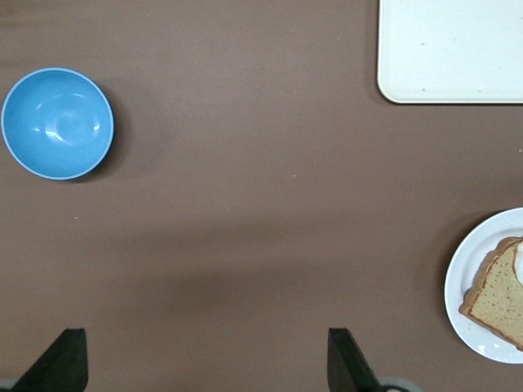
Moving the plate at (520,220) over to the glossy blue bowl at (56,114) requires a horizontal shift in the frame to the left.
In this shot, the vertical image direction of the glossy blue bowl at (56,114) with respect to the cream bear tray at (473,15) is down.
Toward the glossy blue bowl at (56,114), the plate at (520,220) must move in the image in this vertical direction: up.
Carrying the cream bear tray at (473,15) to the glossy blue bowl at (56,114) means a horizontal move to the left in the frame.
